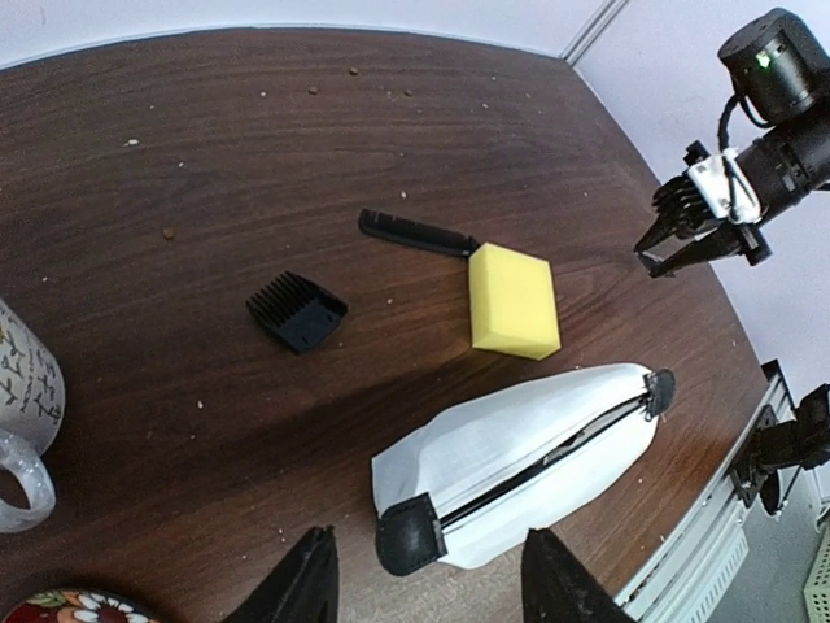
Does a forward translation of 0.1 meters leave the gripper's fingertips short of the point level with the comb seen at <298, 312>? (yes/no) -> Yes.
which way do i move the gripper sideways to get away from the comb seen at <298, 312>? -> Right.
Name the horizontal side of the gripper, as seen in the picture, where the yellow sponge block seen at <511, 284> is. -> Right.
